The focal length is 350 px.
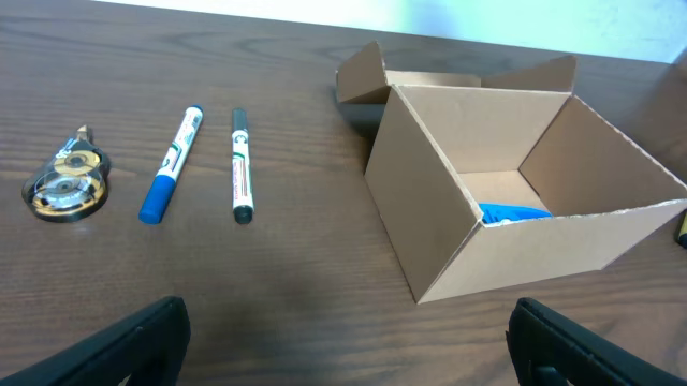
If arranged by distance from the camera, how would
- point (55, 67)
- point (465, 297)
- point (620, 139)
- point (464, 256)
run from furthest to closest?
point (55, 67), point (620, 139), point (465, 297), point (464, 256)

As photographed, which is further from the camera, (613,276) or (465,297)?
(613,276)

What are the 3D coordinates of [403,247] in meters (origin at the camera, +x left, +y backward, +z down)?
(-0.045, -0.274, 0.042)

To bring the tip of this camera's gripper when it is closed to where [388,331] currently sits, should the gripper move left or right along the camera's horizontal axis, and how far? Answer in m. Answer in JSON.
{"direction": "right", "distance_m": 0.029}

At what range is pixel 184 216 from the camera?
267mm

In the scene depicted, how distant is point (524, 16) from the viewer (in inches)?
25.88

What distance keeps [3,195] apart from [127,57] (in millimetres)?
219

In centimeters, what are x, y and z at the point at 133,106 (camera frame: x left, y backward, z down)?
(20.9, -34.1, -8.6)

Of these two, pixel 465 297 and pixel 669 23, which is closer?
pixel 465 297

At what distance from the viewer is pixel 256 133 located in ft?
1.147

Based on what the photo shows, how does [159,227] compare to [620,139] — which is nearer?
[159,227]

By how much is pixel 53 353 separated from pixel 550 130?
0.433 metres

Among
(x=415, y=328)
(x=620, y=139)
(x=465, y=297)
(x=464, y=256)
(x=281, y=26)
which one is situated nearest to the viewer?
(x=464, y=256)

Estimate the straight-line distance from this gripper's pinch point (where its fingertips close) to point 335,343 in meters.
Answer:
0.143

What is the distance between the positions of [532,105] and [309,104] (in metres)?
0.234

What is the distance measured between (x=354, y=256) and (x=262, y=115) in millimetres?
193

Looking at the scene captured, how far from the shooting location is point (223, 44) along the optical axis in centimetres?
46.4

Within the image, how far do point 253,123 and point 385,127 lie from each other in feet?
0.487

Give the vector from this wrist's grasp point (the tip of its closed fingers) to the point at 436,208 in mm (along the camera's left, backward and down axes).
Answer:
(-60, -132, -24)

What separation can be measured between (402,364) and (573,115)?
28.1 centimetres

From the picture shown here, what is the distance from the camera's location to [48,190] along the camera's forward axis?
0.243 meters

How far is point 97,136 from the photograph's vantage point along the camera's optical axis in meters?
0.305

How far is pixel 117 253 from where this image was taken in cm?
23.5

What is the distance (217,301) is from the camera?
0.227 metres

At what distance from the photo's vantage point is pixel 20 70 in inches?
13.62

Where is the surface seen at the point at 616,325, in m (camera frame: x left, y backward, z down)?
(-0.216, -0.275, 0.105)

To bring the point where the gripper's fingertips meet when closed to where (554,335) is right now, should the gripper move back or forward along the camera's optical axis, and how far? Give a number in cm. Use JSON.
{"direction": "back", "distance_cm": 2.0}
